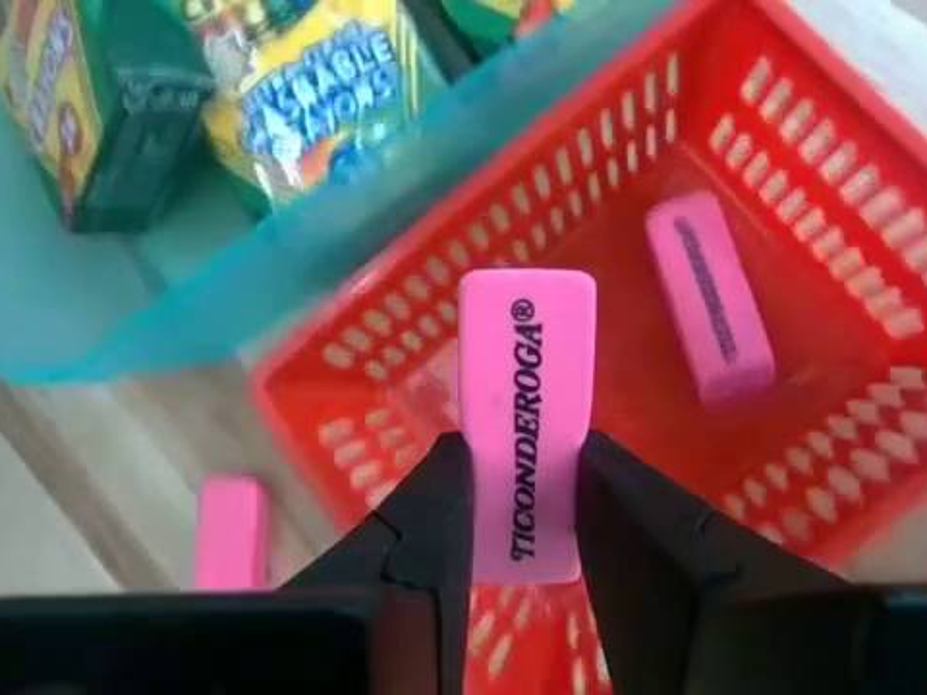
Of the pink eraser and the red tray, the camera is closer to the pink eraser.
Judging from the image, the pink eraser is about 51mm long.
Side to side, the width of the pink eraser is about 19mm.
